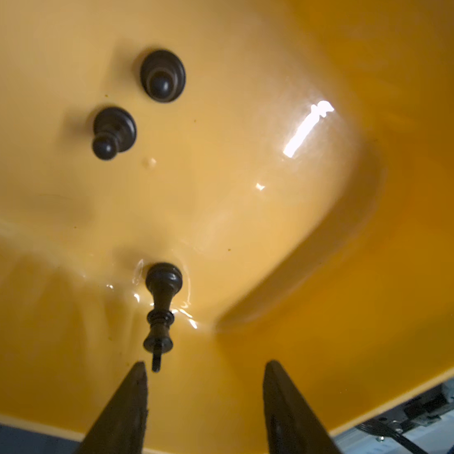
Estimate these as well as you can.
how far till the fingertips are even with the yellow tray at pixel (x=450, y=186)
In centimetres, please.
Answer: 2.9
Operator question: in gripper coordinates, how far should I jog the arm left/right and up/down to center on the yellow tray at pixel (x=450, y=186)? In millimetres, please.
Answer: 88 right and 54 up
